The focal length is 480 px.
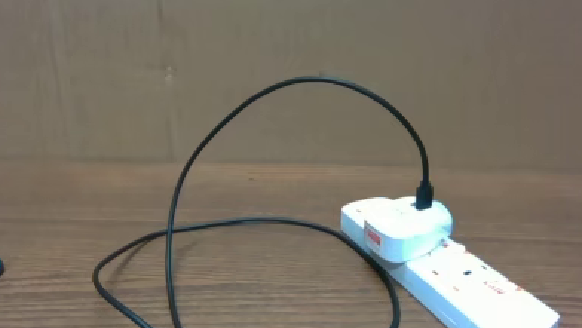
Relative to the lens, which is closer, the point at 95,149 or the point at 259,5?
the point at 259,5

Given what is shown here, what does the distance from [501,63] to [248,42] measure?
29.9 centimetres

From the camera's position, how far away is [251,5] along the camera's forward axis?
1.881 feet

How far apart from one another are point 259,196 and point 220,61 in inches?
7.02

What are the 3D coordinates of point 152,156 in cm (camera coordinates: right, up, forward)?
(-19.1, 1.0, 64.8)

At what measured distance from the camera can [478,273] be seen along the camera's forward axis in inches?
14.93

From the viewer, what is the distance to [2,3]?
58.0 centimetres

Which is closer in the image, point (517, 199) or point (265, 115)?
point (517, 199)

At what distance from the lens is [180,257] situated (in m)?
0.44

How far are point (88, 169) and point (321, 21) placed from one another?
1.159 feet

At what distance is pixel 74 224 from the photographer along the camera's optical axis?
19.32 inches

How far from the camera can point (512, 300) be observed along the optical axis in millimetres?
351

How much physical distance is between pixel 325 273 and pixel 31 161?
1.516 ft

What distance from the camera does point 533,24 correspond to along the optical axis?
1.871 feet

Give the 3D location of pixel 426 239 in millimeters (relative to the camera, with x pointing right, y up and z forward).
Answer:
(108, -61, 395)

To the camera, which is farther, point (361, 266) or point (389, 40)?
point (389, 40)

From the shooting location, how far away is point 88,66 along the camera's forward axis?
60.6 centimetres

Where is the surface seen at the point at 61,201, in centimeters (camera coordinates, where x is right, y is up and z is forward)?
(-26.7, -4.3, 53.9)

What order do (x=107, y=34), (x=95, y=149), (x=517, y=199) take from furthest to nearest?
(x=95, y=149) → (x=107, y=34) → (x=517, y=199)

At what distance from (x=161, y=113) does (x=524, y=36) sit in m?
0.45

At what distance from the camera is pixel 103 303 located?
14.88 inches

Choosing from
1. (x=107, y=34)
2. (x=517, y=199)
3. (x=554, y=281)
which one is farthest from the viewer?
(x=107, y=34)

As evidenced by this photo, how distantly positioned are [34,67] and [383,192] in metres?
0.47
